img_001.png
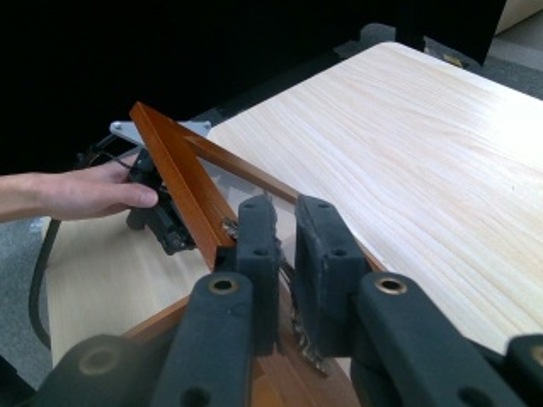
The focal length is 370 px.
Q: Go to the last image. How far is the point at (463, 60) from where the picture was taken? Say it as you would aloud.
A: one hundred forty-nine centimetres
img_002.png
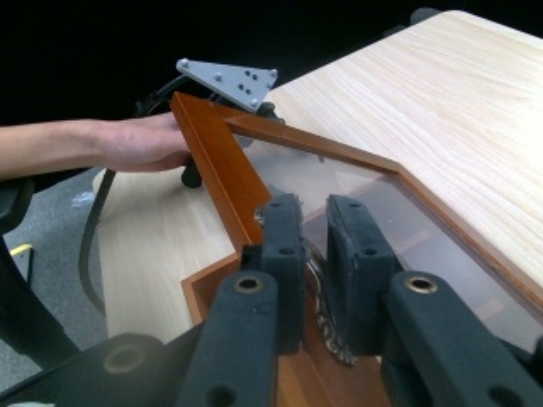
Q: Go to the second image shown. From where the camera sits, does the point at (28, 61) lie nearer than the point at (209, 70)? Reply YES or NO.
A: NO
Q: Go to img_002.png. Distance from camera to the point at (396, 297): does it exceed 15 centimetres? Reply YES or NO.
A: NO
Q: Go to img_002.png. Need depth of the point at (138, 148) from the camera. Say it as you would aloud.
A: thirty-four centimetres
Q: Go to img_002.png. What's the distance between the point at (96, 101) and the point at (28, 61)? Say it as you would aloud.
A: fifteen centimetres
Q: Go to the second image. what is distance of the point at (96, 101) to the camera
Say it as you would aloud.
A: eighty-seven centimetres
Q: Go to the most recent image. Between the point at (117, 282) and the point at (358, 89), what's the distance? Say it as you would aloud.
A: thirty-eight centimetres
